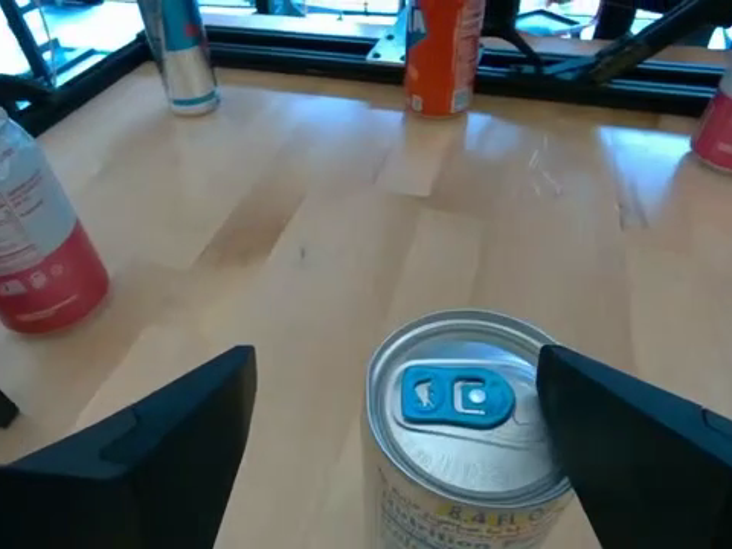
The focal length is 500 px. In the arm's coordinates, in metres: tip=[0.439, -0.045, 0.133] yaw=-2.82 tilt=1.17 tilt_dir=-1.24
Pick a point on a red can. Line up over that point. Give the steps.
Red can: pixel (444, 23)
Spot straight below the gripper: (393, 383)
Gap right in the picture ≈ 0.066 m
Gap up in the picture ≈ 0.371 m
Picture right, in the arm's axes = (cos(yaw), sin(yaw)) = (cos(-2.82), sin(-2.82)) = (-0.949, -0.316)
Picture up, in the arm's axes = (-sin(yaw), cos(yaw)) = (0.316, -0.949)
Move = gap right × picture right + gap up × picture up = 0.066 × (-0.949, -0.316) + 0.371 × (0.316, -0.949) = (0.055, -0.373) m
New position = tip + move = (0.439, -0.045) + (0.055, -0.373) = (0.494, -0.418) m
Distance to move = √(0.055² + (-0.373)²) = 0.377 m
Lined up before the move (within 0.02 m)? 0.377 ≥ 0.02, so no
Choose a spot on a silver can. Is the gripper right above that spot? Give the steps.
Silver can: pixel (186, 63)
Spot straight below the gripper: (393, 383)
Gap right in the picture ≈ -0.163 m
Gap up in the picture ≈ 0.403 m
Picture right, in the arm's axes = (cos(yaw), sin(yaw)) = (cos(-2.82), sin(-2.82)) = (-0.949, -0.316)
Picture up, in the arm's axes = (-sin(yaw), cos(yaw)) = (0.316, -0.949)
Move = gap right × picture right + gap up × picture up = -0.163 × (-0.949, -0.316) + 0.403 × (0.316, -0.949) = (0.282, -0.331) m
New position = tip + move = (0.439, -0.045) + (0.282, -0.331) = (0.721, -0.376) m
Distance to move = √(0.282² + (-0.331)²) = 0.435 m
Lined up (within 0.02 m)? 0.435 ≥ 0.02, so no
